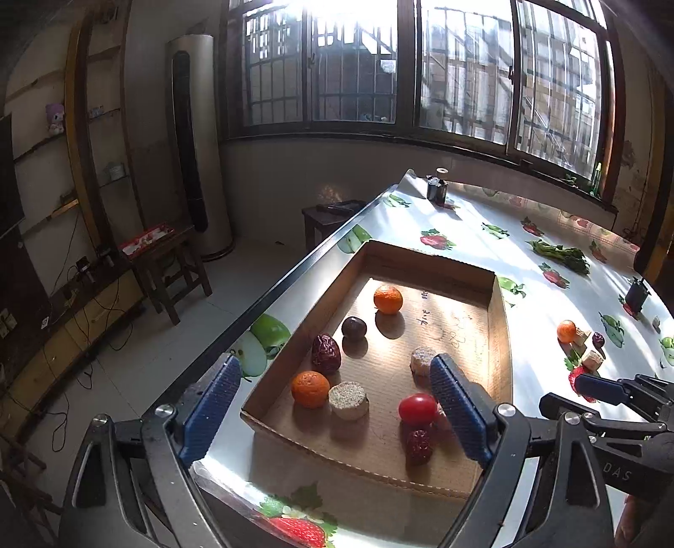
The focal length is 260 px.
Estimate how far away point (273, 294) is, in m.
0.34
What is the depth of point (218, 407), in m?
0.09
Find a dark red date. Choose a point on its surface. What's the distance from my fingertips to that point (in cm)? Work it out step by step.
Where the fingertips would meet: at (335, 351), depth: about 13.1 cm
Dark red date: at (326, 358), depth: about 23.0 cm
Ahead = object depth - fingertip depth = 23.0 - 13.1 = 9.9 cm
Right of the fingertips: about -0.8 cm
Down from the fingertips: about 3.3 cm
Distance = sqrt(ahead^2 + right^2 + down^2) = sqrt(9.9^2 + (-0.8)^2 + 3.3^2) = 10.5 cm
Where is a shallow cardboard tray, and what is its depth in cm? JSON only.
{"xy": [453, 311], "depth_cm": 31.1}
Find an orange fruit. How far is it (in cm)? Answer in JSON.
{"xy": [310, 389], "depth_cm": 20.2}
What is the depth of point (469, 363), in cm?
24.4
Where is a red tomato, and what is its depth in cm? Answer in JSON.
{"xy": [417, 409], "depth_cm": 18.3}
